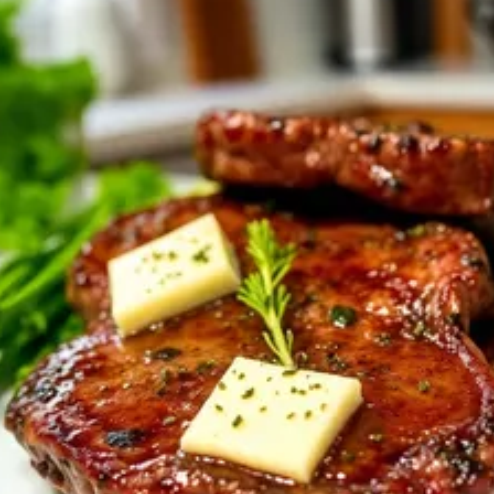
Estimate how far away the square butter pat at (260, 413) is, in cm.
26.1
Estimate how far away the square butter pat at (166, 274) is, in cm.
34.4
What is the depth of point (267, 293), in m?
0.329
